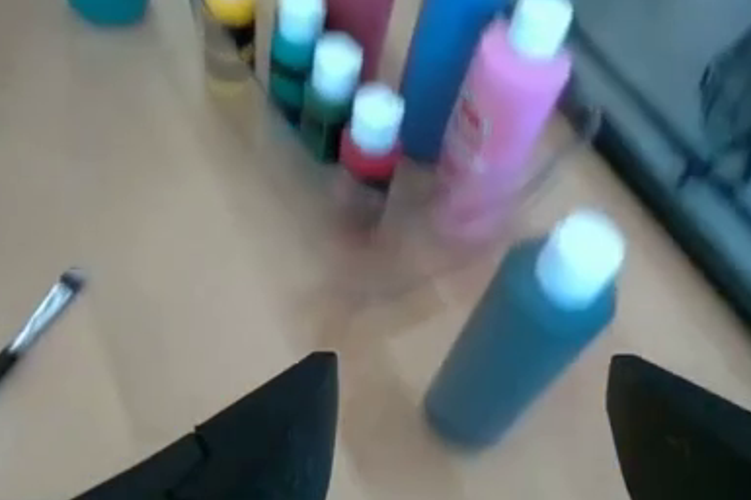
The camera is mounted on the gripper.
If the white cap located at 582,254 drifted to the right in the image, would it gain clearance from the tall pink bottle located at 355,16?
yes
Is the tall pink bottle located at 355,16 inside a full-height crop that spans from the image's left edge to the gripper?
yes
If this image loads line by line from the top down, which of the white cap located at 582,254 or the green bottle located at 338,53 appears on screen first?
the green bottle
When the white cap located at 582,254 is pulled away from the green bottle located at 338,53, which side of the white cap located at 582,254 goes last, left or right?
left
If the photo is rotated 90 degrees clockwise, which ends up farther left: the tall pink bottle located at 355,16 or the white cap located at 582,254?
the white cap
